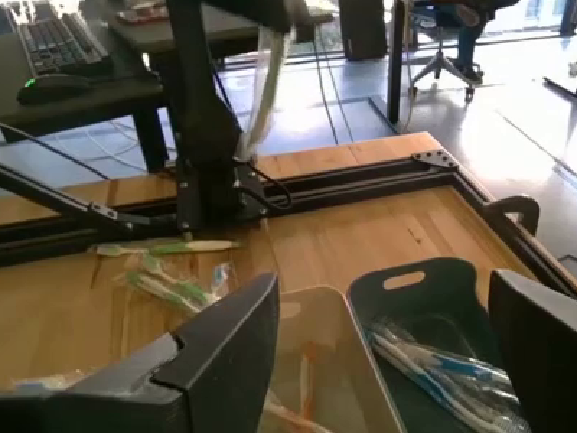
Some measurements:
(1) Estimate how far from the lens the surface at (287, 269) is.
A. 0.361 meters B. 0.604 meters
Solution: B
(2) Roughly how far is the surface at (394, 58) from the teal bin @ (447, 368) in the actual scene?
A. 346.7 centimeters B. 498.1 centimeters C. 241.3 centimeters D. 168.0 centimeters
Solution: C
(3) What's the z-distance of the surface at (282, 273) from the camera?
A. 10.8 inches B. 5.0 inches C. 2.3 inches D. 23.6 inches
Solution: D
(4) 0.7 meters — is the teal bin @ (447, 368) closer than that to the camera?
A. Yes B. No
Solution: A
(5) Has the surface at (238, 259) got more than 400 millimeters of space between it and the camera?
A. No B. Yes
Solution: B
